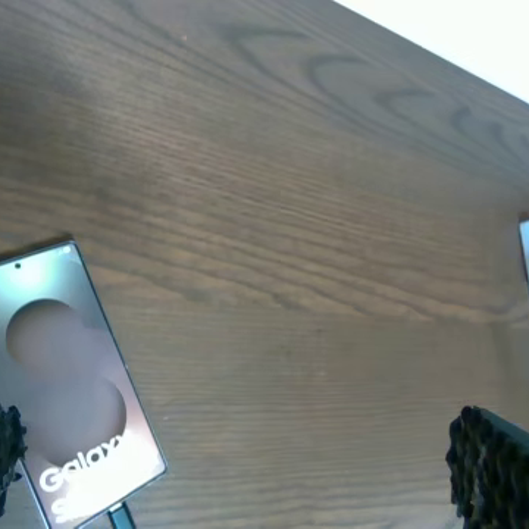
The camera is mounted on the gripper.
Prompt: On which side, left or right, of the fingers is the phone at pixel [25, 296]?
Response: For the phone at pixel [25, 296], it's left.

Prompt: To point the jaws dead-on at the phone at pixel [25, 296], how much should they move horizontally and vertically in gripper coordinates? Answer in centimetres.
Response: It's 12.8 cm left and 7.1 cm down.

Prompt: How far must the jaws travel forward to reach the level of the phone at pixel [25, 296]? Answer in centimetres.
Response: About 17.9 cm, forward only.

